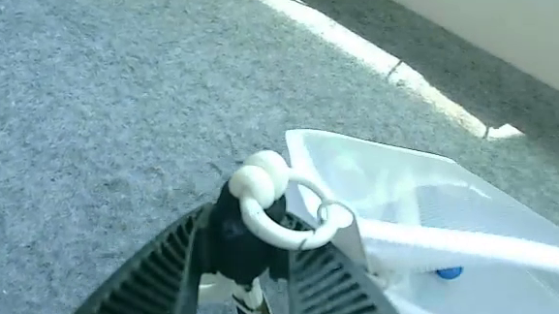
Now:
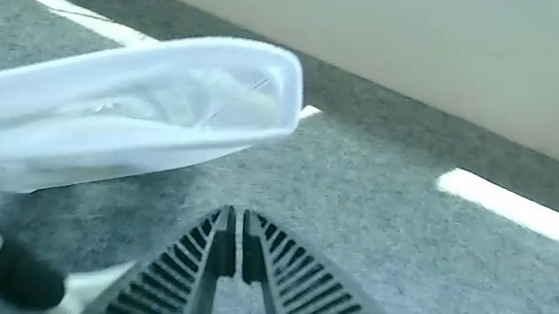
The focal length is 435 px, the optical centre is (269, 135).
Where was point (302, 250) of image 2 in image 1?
on the gripper
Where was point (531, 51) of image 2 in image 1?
out of view
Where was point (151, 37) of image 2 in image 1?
[338, 25]
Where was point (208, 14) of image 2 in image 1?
[399, 7]
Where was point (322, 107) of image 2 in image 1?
[524, 128]
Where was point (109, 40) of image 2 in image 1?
[298, 24]
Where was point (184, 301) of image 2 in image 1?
on the gripper
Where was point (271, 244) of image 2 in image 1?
on the gripper
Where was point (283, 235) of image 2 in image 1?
on the gripper
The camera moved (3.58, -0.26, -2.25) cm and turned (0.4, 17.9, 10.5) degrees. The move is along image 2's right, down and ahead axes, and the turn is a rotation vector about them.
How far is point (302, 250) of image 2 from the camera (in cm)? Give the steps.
In image 1: it moves with the camera, so can't triangulate
Estimated depth: about 11.0 cm
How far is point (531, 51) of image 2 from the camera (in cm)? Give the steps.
In image 1: out of view, so can't triangulate
Estimated depth: about 44.6 cm
